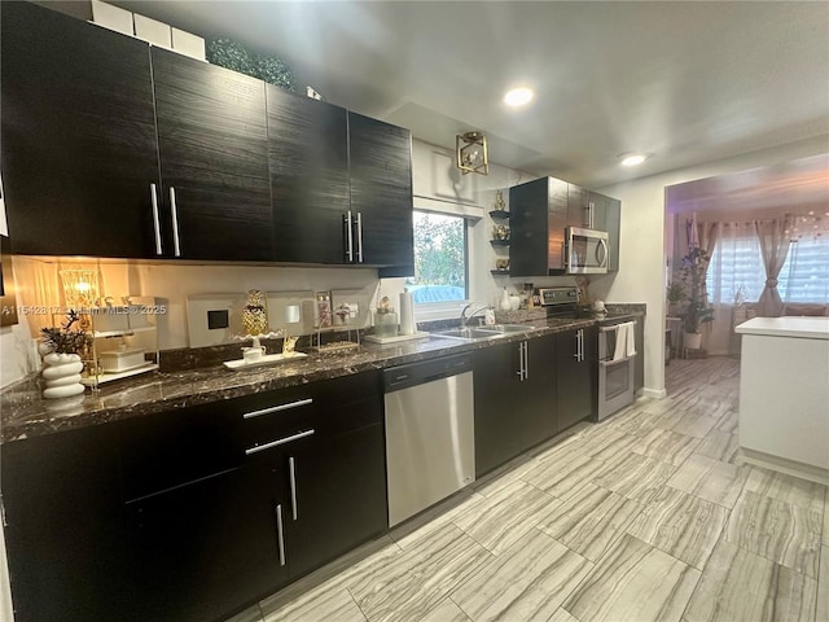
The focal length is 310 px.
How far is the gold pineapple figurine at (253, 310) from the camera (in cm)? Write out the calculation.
Edges: (254, 289), (254, 337)
True span ≈ 24.7 cm
Span in the image = 337 - 289 = 48 px
Distance = focal length * true span / span in the image = 310 * 24.7 / 48 = 159.5 cm
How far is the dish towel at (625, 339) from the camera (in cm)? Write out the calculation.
Edges: (622, 323), (623, 359)
True span ≈ 35.2 cm
Span in the image = sqrt((623 - 622)^2 + (359 - 323)^2) = 36 px
Distance = focal length * true span / span in the image = 310 * 35.2 / 36 = 303.1 cm
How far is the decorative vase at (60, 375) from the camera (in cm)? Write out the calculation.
Edges: (62, 353), (62, 398)
True span ≈ 15.0 cm
Span in the image = 398 - 353 = 45 px
Distance = focal length * true span / span in the image = 310 * 15.0 / 45 = 103.3 cm
